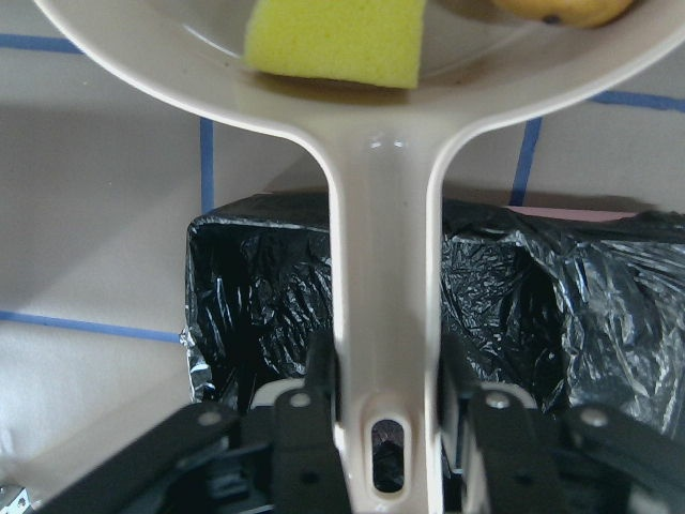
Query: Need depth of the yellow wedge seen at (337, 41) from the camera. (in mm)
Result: 147
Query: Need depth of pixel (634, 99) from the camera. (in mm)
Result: 348
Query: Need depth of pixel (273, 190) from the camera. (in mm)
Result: 391
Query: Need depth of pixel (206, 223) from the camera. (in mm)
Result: 335
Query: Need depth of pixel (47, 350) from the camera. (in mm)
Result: 450
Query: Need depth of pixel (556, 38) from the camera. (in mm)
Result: 157
